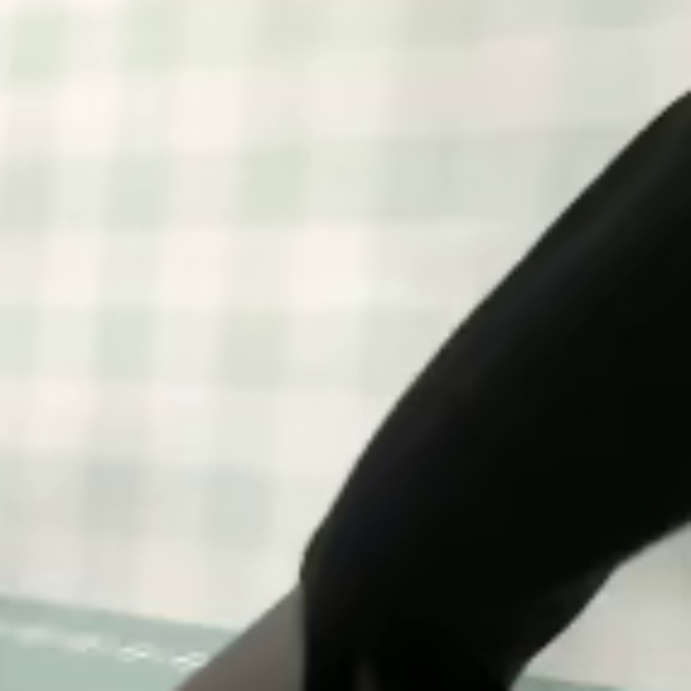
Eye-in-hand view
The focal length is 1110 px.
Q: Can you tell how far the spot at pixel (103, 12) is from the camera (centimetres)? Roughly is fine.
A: About 61 centimetres.
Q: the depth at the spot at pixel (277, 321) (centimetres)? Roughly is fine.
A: About 55 centimetres.
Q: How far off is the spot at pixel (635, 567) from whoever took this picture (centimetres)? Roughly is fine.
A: About 47 centimetres.
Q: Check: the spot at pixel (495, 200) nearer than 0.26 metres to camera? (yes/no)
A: No.
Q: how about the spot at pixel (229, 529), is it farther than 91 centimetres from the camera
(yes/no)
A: No.
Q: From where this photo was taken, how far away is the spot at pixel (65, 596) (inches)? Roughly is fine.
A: About 24 inches.
